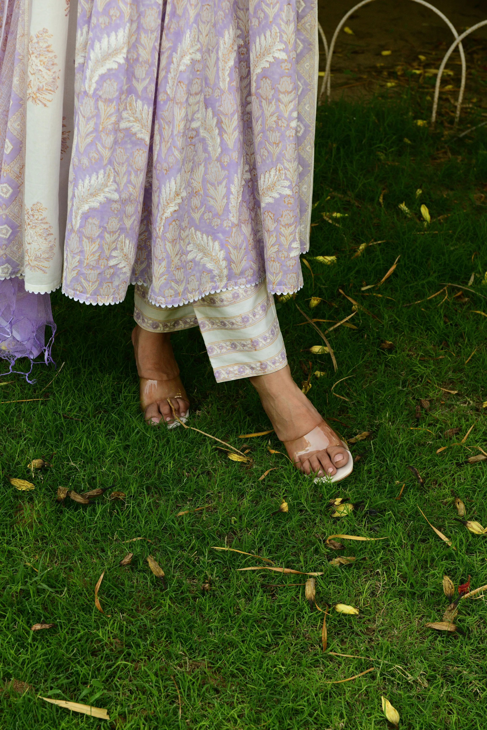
range to the dry brown leaf seen at x=279, y=570 ... 1.7 m
depth at pixel x=5, y=204 ... 1.7 m
pixel x=319, y=559 camera distance ... 1.7 m
pixel x=82, y=616 depth value ... 1.6 m
pixel x=279, y=51 distance from viewpoint ... 1.6 m
